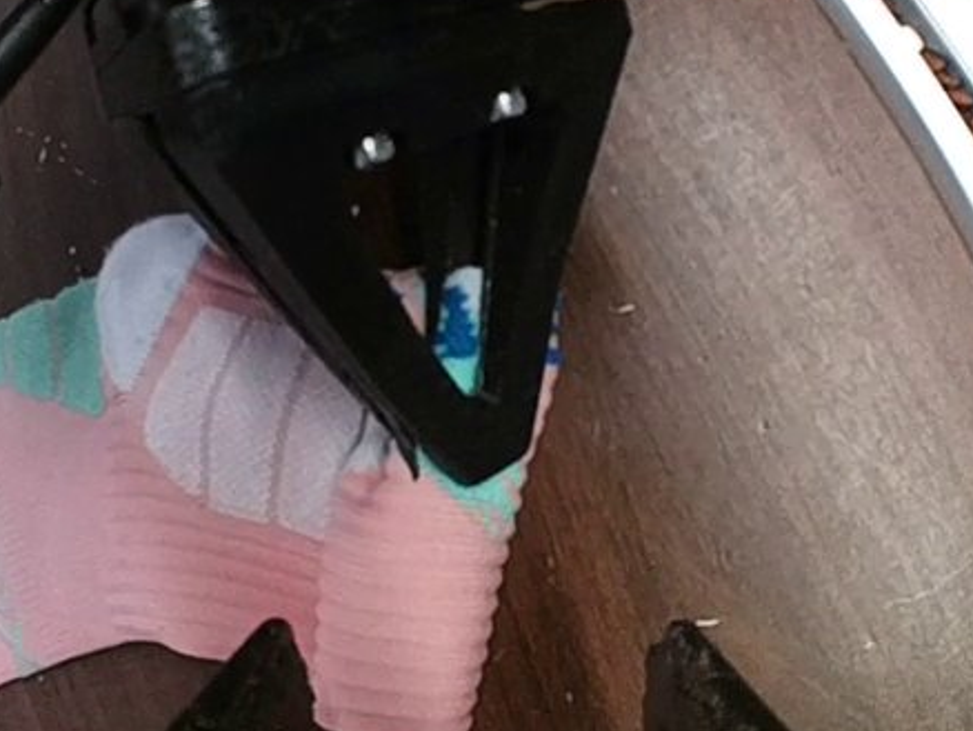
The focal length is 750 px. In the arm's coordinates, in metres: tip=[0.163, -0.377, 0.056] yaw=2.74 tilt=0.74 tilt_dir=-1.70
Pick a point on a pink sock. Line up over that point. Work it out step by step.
Pink sock: at (134, 467)
Where the gripper would land: (532, 608)
Gap right in the picture ≈ -0.080 m
Gap up in the picture ≈ 0.025 m
Picture right, in the arm's axes = (cos(yaw), sin(yaw)) = (cos(2.74), sin(2.74)) = (-0.920, 0.391)
Picture up, in the arm's axes = (-sin(yaw), cos(yaw)) = (-0.391, -0.920)
Move = gap right × picture right + gap up × picture up = -0.080 × (-0.920, 0.391) + 0.025 × (-0.391, -0.920) = (0.064, -0.054) m
Target = tip + move = (0.163, -0.377) + (0.064, -0.054) = (0.227, -0.431) m
Length of the move = √(0.064² + (-0.054)²) = 0.084 m
Lined up before the move (within 0.02 m)? 0.084 ≥ 0.02, so no
